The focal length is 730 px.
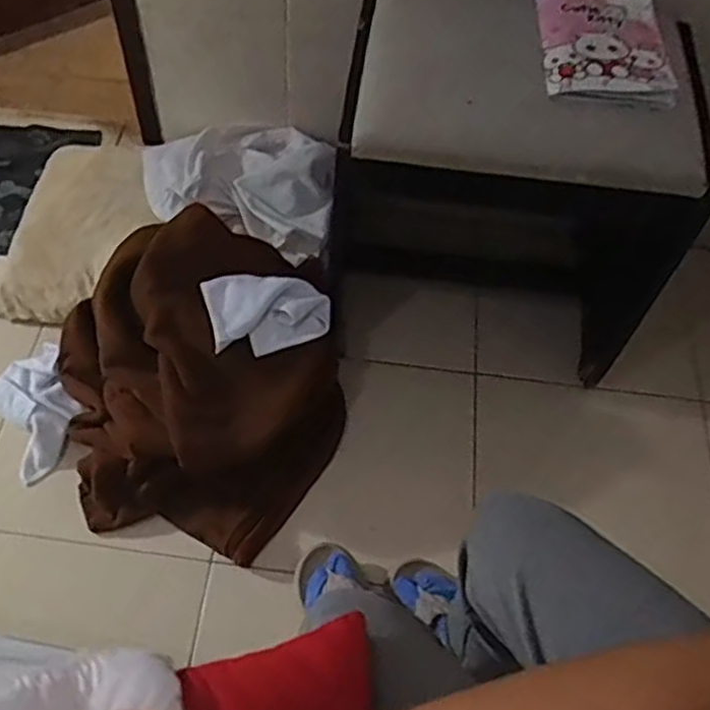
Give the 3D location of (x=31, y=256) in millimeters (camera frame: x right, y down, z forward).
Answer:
(-585, -177, 1285)

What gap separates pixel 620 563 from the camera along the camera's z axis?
598 mm

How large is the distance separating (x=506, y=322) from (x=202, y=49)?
72.4 cm

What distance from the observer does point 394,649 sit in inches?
21.30

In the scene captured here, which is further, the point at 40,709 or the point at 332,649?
the point at 332,649

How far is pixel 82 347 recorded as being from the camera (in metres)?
1.184

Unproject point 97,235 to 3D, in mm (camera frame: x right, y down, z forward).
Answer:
(-465, -215, 1291)

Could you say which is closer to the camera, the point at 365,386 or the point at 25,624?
the point at 25,624

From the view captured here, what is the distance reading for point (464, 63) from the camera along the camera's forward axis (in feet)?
3.285

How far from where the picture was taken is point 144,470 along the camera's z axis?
1074mm

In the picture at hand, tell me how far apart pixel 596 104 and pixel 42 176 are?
1.017 meters

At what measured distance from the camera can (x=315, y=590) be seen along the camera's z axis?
101.7 cm

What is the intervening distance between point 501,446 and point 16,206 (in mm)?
1030

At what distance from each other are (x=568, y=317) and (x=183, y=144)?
0.741m

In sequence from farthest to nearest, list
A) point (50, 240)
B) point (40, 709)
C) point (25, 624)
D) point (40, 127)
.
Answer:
point (40, 127)
point (50, 240)
point (25, 624)
point (40, 709)

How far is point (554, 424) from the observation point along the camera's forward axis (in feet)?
4.239

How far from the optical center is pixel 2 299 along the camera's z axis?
128.0 centimetres

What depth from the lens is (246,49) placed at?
1211 millimetres

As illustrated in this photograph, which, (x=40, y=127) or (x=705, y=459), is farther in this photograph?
(x=40, y=127)

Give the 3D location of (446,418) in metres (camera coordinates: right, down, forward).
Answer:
(0.161, 0.114, 1.316)

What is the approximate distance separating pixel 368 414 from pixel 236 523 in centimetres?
32.1

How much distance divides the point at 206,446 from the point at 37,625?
35.8 cm

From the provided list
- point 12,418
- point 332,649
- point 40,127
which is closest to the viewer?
point 332,649
